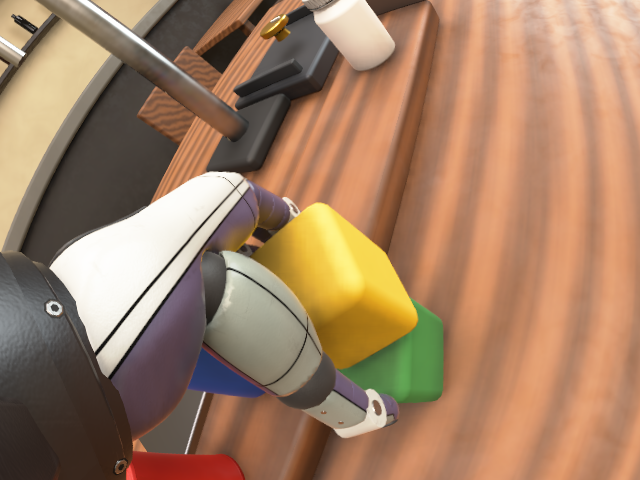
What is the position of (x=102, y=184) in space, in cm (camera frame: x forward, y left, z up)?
(154.6, 121.1, 30.9)

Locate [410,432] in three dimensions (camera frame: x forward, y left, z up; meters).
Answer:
(0.202, -0.065, -0.138)

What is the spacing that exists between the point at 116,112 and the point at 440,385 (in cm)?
202.4

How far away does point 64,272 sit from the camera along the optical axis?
0.05 meters

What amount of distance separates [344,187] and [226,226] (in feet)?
0.67

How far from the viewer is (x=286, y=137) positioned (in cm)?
46.9

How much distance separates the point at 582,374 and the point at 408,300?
5.20 inches

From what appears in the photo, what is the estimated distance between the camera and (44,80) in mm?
1786

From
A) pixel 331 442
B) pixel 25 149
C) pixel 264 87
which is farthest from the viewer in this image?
pixel 25 149

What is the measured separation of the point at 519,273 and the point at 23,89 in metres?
3.13

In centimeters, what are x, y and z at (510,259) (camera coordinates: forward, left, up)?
(21.1, -13.8, -1.4)

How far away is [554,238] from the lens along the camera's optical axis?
0.639ft

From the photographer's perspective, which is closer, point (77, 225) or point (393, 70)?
point (393, 70)

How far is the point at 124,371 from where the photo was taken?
1.91 inches

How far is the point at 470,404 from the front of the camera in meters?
0.19

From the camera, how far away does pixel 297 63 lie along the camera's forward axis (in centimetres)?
44.7

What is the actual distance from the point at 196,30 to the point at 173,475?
2.43 m

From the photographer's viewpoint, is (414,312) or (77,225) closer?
(414,312)

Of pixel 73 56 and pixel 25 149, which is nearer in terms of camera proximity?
pixel 25 149

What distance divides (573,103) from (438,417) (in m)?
0.28

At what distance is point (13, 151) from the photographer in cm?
169.6

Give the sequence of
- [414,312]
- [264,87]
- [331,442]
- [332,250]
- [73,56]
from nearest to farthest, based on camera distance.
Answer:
[332,250] < [414,312] < [331,442] < [264,87] < [73,56]

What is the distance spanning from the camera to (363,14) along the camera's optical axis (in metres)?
0.29
